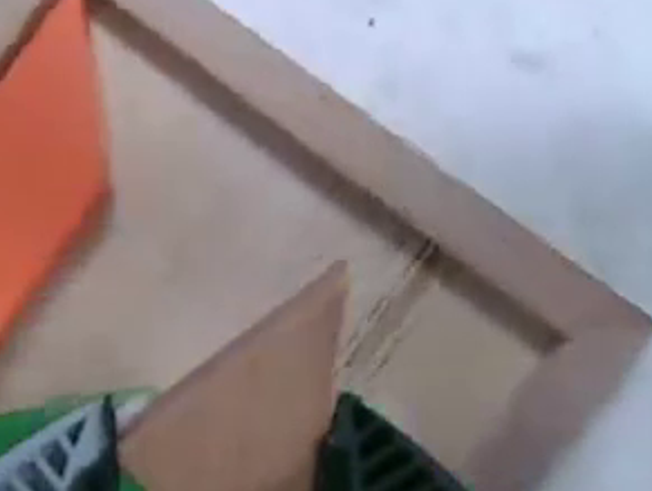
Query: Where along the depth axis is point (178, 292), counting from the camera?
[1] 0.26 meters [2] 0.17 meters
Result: 2
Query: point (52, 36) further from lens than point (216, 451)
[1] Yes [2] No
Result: 1
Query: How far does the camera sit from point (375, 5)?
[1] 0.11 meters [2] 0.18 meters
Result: 2
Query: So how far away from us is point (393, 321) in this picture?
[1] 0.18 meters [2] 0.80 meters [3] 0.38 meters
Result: 1
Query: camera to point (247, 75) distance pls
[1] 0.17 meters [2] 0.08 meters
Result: 1
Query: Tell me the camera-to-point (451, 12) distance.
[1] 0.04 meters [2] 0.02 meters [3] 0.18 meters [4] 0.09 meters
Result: 3
